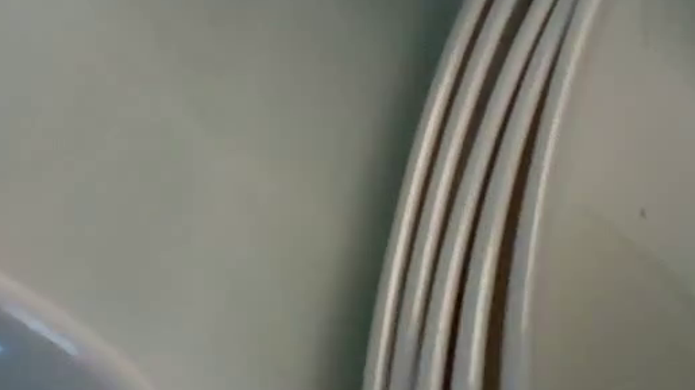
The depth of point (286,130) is 254 mm.
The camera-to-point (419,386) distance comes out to 217 mm.
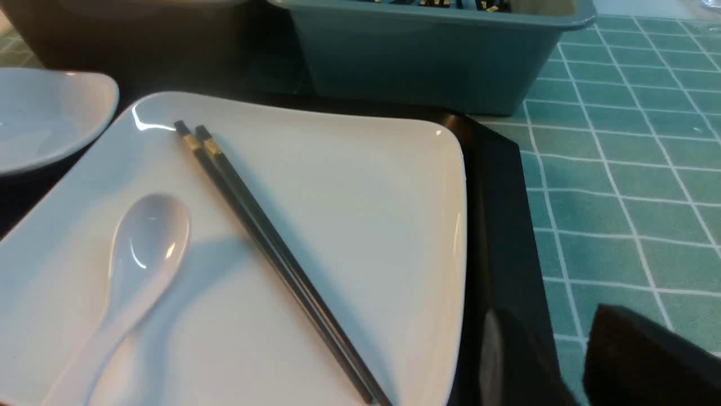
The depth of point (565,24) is 330 mm.
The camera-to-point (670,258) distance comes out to 306 mm.
